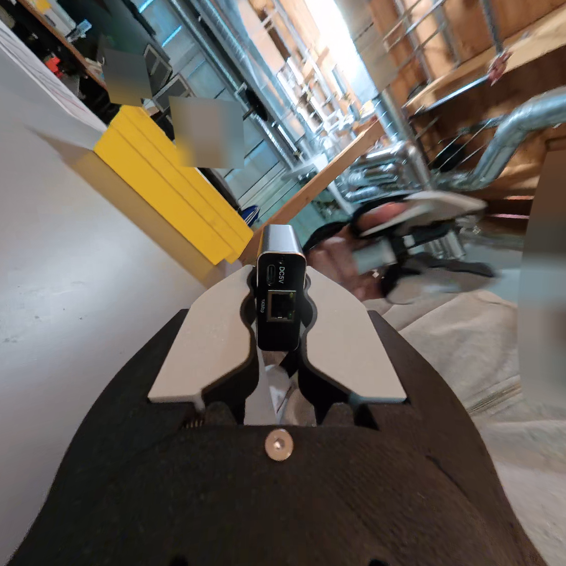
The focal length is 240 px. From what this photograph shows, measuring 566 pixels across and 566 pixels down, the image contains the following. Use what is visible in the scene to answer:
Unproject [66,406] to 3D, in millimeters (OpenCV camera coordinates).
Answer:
(-91, 52, 99)

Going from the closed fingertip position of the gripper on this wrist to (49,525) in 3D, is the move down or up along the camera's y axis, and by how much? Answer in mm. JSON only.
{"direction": "down", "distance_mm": 53}

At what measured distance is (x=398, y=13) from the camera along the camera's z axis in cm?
250.0

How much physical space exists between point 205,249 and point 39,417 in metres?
0.391

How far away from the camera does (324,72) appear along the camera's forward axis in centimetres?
382.1

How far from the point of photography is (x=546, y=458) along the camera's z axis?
217 millimetres

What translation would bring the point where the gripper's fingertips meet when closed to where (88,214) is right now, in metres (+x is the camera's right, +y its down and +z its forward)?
(-0.184, -0.056, 0.082)

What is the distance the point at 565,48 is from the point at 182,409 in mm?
3295

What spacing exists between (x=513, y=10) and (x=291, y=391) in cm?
324.7

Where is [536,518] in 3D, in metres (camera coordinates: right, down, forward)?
(0.208, 0.193, 0.194)

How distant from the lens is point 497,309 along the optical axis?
13.50 inches

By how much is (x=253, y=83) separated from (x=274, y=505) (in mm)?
6126

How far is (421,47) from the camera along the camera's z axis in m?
2.512

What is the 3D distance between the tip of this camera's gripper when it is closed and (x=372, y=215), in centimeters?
9.7

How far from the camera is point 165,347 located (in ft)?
0.253

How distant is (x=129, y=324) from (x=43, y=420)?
0.260 feet

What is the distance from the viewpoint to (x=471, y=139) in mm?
2563

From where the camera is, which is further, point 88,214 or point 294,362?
point 294,362

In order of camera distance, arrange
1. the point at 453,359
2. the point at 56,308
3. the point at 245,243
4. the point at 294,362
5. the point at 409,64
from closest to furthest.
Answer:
the point at 56,308 < the point at 453,359 < the point at 245,243 < the point at 294,362 < the point at 409,64

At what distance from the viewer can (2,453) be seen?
0.249 ft

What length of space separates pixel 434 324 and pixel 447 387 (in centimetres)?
35.4

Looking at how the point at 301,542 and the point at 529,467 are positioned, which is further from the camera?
the point at 529,467

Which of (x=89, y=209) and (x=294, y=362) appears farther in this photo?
(x=294, y=362)

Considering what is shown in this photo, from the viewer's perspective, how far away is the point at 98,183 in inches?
11.93

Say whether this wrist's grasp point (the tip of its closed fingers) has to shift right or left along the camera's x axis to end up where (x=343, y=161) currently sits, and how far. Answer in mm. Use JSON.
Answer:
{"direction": "right", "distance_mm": 758}

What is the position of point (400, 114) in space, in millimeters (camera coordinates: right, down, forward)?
(1239, -1774, 2504)

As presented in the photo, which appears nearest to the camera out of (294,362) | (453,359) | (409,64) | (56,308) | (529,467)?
(56,308)
